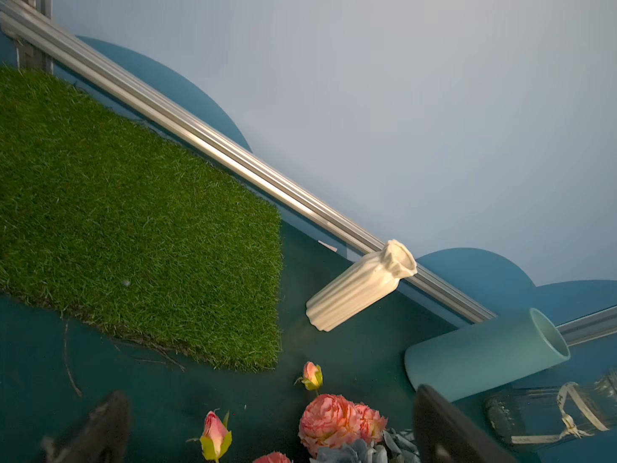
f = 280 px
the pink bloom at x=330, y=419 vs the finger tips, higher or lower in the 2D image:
lower
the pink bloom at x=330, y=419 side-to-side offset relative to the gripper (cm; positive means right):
6.8
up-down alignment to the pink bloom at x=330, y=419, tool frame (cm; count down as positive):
23.0
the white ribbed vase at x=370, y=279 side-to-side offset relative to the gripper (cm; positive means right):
12.8
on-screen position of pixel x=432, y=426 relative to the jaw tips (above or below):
below
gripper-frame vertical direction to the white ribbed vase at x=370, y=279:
down
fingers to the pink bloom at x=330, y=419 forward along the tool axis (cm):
13.1
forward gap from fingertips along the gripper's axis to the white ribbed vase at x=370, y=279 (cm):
23.5
